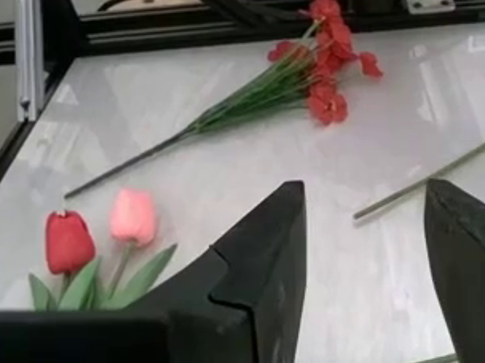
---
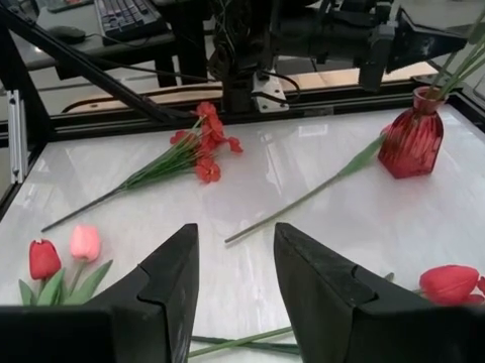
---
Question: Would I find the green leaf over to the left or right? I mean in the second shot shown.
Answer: Left

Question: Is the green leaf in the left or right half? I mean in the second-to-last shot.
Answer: Left

